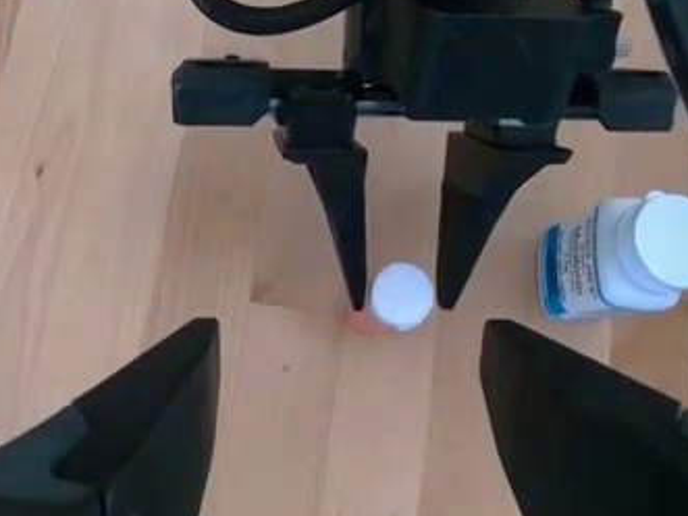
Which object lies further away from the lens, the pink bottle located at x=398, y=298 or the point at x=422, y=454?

point at x=422, y=454

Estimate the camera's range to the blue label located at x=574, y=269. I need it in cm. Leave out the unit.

32.1

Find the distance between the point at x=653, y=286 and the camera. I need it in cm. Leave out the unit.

28.4

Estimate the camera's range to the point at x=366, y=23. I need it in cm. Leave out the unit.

22.9

